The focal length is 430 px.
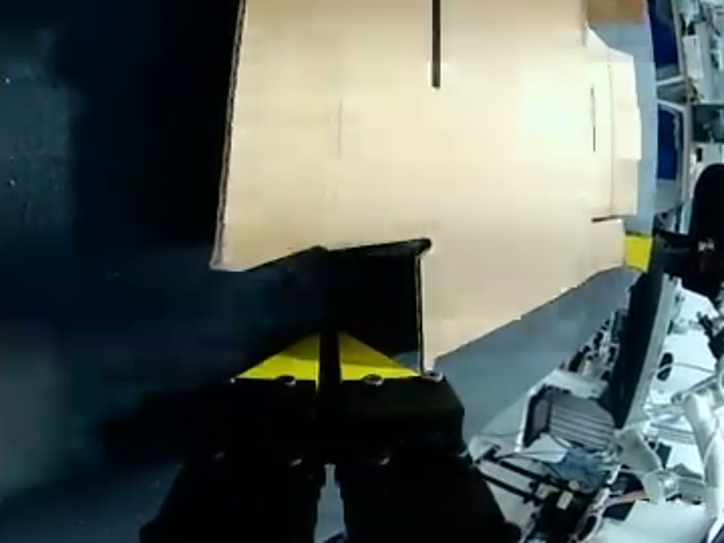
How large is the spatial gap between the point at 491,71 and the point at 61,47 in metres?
0.136

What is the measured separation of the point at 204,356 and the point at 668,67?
4.630 meters

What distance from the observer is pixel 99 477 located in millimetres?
74

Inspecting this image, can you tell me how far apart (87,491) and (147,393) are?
31mm

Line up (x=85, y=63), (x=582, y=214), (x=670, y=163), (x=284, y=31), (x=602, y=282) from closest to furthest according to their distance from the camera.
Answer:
(x=85, y=63), (x=284, y=31), (x=582, y=214), (x=602, y=282), (x=670, y=163)

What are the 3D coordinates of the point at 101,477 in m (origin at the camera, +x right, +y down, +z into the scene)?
(-0.055, 0.050, 0.074)

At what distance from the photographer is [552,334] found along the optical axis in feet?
0.817

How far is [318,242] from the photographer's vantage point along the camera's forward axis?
9.6 centimetres

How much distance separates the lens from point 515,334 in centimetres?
20.2

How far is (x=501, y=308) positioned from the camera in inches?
6.83

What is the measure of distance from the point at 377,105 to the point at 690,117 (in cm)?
447.7

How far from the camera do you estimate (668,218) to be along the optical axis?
1167 millimetres

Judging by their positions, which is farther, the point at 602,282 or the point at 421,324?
the point at 602,282

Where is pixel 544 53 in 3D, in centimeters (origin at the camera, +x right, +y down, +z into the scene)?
(8.9, -9.9, 16.9)

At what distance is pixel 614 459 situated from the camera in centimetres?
156.2

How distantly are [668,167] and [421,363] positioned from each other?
4.528 metres

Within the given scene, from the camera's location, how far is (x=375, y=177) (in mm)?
105

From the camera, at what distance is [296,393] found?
0.083 meters

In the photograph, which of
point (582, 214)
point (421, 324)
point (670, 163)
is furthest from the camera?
point (670, 163)

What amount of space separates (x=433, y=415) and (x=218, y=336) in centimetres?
4.8

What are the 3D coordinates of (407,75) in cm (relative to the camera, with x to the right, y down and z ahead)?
(1.3, -5.3, 10.6)

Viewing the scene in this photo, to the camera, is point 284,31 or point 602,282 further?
point 602,282
